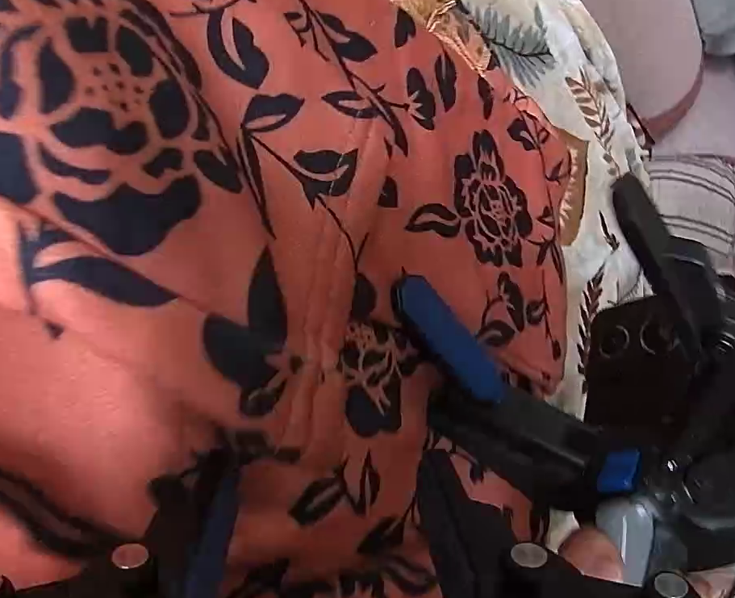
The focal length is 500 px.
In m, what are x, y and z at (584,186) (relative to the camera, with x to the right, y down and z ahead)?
(0.215, -0.114, 0.449)

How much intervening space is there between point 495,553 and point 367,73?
0.525 ft

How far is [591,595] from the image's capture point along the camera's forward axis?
2.85 inches

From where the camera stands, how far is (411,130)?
0.190 metres

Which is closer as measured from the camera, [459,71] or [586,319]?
[459,71]

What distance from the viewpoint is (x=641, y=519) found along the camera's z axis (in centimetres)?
14.4

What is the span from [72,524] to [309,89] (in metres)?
0.138

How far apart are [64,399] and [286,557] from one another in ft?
0.270

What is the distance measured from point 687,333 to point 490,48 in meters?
0.253

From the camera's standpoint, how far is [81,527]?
8.4 cm

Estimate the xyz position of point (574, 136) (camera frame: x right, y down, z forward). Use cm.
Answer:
(20.3, -15.9, 43.6)

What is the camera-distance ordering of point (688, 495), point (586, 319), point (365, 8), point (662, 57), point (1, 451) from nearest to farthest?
point (1, 451), point (688, 495), point (365, 8), point (586, 319), point (662, 57)

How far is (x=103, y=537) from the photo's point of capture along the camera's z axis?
0.284ft

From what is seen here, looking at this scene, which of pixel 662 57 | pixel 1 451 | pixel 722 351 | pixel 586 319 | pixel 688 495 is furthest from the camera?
pixel 662 57

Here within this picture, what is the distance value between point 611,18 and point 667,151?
33.6 centimetres

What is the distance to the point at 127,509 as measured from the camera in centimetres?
9.2

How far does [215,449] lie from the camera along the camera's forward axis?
110mm

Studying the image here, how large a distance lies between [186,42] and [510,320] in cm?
18.4

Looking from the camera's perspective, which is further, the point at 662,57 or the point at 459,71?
the point at 662,57

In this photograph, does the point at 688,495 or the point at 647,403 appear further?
the point at 647,403

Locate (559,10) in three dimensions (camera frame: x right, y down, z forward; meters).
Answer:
(0.209, -0.308, 0.435)

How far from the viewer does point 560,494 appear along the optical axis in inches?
7.16

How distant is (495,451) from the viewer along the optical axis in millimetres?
188
